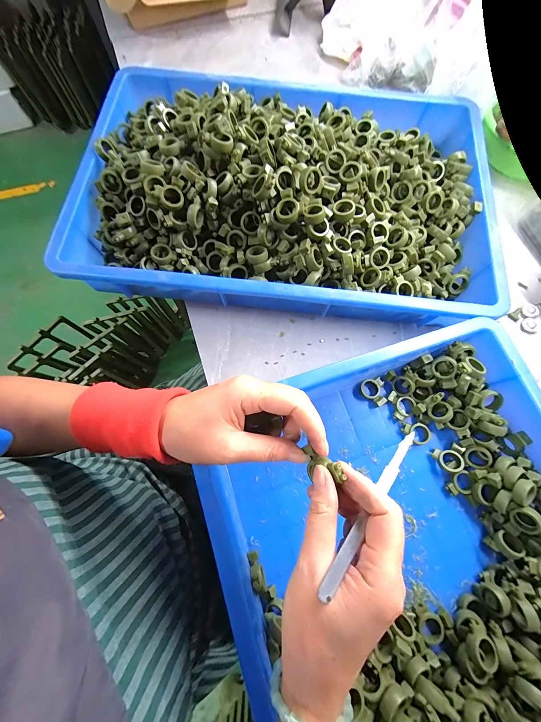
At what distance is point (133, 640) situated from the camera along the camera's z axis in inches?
8.36

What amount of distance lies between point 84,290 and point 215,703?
1640 mm

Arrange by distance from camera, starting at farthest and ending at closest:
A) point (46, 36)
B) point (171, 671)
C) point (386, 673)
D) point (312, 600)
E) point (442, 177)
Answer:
point (46, 36)
point (442, 177)
point (386, 673)
point (171, 671)
point (312, 600)

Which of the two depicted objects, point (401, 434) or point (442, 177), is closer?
point (401, 434)

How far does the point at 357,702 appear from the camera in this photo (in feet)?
0.799

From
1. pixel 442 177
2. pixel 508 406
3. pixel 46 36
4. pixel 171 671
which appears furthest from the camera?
pixel 46 36

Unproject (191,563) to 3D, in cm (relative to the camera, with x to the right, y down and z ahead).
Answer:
(-9.5, 24.5, 33.1)

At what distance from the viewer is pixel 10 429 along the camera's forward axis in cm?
24.9

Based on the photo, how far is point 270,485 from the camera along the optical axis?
330mm

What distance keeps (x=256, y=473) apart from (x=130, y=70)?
24.78 inches

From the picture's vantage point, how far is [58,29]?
1092 millimetres

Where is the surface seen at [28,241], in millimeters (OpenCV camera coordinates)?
(-1230, -607, 1389)

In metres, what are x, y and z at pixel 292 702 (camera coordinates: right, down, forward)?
(0.013, 0.204, 0.163)

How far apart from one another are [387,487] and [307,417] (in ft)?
0.263

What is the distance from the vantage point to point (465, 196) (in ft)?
1.228

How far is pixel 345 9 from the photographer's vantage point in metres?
0.518

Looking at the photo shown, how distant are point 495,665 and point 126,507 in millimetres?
389

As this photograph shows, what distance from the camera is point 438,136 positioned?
455 millimetres

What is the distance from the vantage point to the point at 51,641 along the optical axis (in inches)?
6.16

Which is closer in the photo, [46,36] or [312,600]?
[312,600]

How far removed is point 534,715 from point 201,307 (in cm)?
53.3

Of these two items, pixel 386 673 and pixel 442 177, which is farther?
pixel 442 177

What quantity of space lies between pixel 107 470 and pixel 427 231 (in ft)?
1.747
